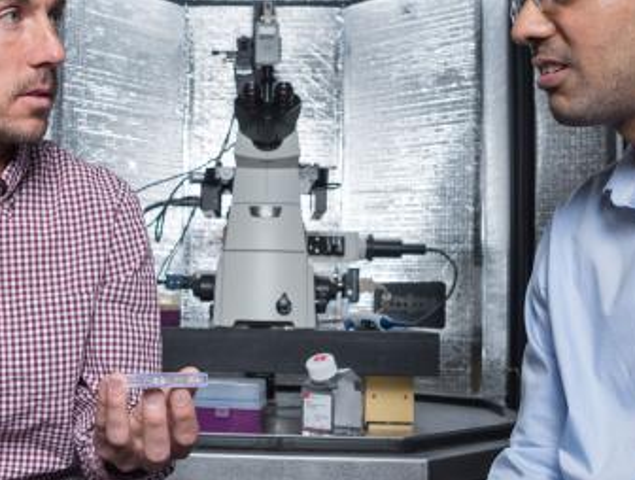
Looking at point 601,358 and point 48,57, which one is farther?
point 48,57

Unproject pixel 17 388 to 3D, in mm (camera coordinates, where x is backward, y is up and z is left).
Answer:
(-1098, -163, 330)

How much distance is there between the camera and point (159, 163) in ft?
7.02

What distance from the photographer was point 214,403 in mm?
1386

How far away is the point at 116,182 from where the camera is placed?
1.26 meters

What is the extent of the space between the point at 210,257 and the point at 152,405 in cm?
118

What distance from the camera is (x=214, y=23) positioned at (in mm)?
2169

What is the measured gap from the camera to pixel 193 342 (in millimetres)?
1421

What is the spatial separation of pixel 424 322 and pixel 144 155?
0.68 meters

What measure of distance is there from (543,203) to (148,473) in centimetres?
93

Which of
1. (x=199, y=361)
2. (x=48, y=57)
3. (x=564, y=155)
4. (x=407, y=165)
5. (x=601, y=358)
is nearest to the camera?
(x=601, y=358)

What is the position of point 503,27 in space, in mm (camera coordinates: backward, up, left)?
(-1897, 388, -340)

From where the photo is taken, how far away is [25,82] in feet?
3.82

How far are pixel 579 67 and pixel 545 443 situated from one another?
1.25ft

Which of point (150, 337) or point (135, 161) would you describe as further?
point (135, 161)

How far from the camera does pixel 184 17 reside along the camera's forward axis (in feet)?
7.12

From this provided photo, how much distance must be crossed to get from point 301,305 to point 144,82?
0.75 m

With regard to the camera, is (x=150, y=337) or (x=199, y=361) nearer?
(x=150, y=337)

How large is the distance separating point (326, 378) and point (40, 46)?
57 cm

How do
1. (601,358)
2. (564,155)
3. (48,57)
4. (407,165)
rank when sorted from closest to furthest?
(601,358) < (48,57) < (564,155) < (407,165)

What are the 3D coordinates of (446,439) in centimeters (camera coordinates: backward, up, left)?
(-141, -28, -18)

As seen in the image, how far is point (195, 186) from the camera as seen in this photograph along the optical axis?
84.6 inches

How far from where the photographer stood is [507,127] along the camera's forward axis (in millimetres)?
1868
